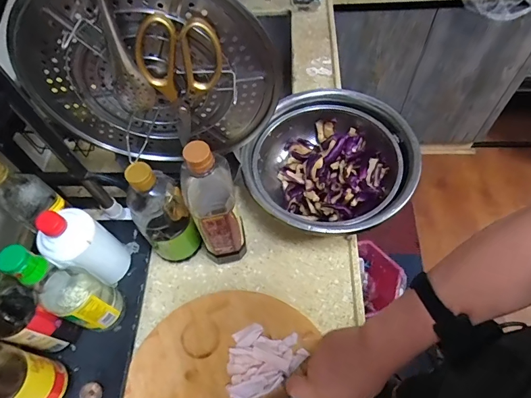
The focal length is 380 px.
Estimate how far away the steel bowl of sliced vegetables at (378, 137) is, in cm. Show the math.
Opposite edges: (237, 156), (421, 156)
True size ~ 33.2 cm
Size in pixels = 421 - 237 = 184 px
Depth = focal length * true size / size in pixels = 380 * 33.2 / 184 = 68.6 cm
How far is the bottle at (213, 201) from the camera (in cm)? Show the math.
Opposite edges: (196, 139), (227, 262)
True size ~ 18.7 cm
Size in pixels = sqrt((227 - 196)**2 + (262 - 139)**2) = 127 px
Depth = focal length * true size / size in pixels = 380 * 18.7 / 127 = 56.0 cm
